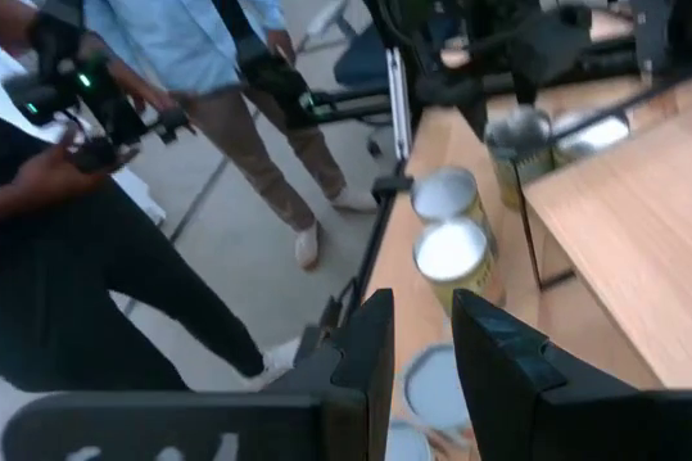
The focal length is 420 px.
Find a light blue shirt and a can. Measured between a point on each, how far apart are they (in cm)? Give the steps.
Light blue shirt: at (173, 39), depth ≈ 102.2 cm
Can: at (456, 263), depth ≈ 35.6 cm
Difference across the image ≈ 78.1 cm
Depth difference = 102.2 - 35.6 = 66.6 cm
Straight-line distance = √(difference across the image² + depth difference²) = √(78.1² + 66.6²) = 102.6 cm
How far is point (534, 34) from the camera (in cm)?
35.5
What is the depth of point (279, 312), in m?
1.629
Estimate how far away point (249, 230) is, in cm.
202.9
